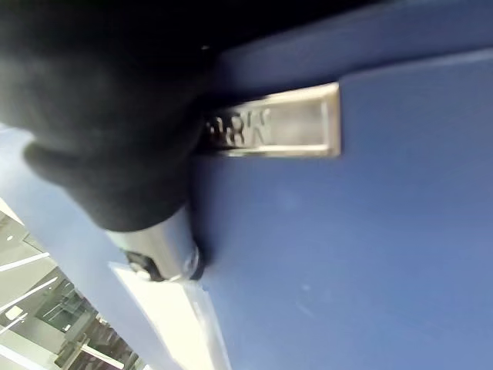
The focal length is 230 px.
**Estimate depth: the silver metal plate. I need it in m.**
Around 0.066 m.

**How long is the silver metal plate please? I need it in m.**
Roughly 0.038 m.

